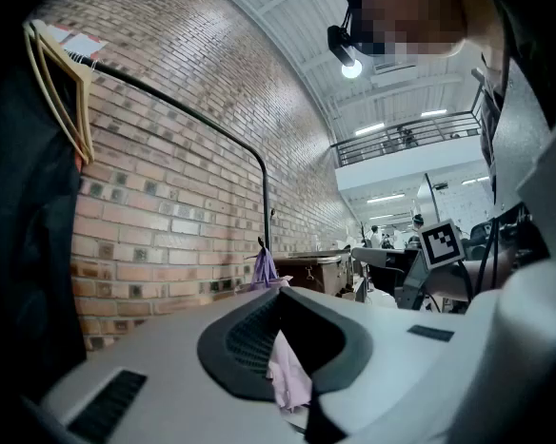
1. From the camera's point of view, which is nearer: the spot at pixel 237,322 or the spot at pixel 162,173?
The spot at pixel 237,322.
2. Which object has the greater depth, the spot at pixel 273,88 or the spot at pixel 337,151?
The spot at pixel 337,151.
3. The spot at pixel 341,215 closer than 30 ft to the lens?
Yes.
